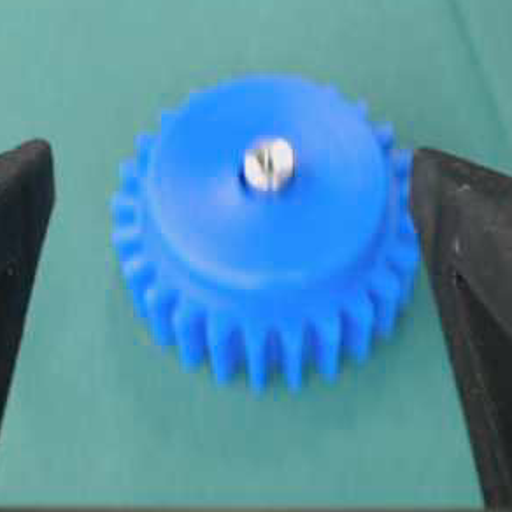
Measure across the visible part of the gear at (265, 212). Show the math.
True span ≈ 7.9 cm
Endpoints: (265, 76), (265, 386)
Span in pixels = 386 - 76 = 310 px
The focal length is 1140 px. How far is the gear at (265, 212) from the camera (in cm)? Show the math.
Depth = focal length × true span / span in pixels = 1140 × 7.9 / 310 = 29.1 cm
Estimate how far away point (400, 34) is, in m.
0.351
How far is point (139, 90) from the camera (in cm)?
34.4
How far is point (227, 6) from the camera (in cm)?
35.9
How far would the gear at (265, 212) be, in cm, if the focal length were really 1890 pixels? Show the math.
Depth = focal length × true span / span in pixels = 1890 × 7.9 / 310 = 48.2 cm
